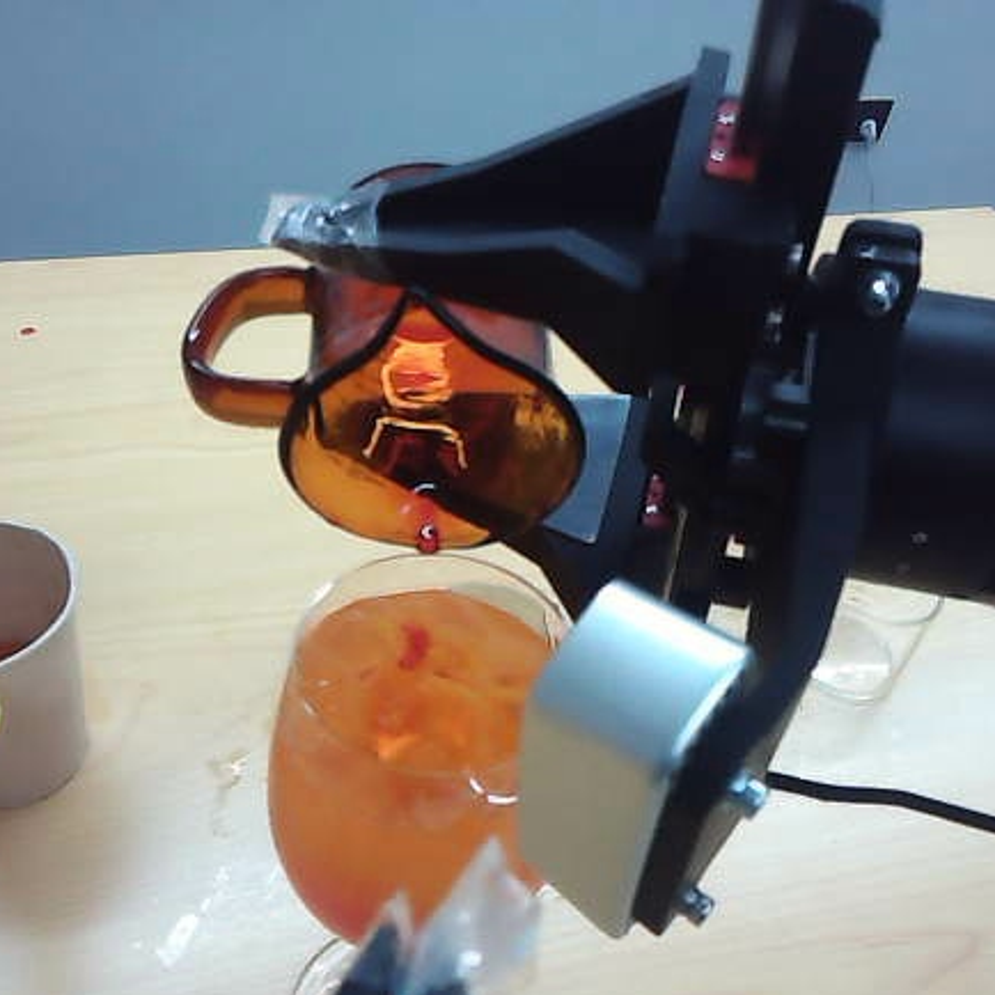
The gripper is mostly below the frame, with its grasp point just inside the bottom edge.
How long is a straight line from the fingertips to the goblet located at [409, 760]? -> Roughly 0.128 meters.
How far apart are the fingertips and the measuring cup located at [422, 402]? -> That's about 0.134 meters.
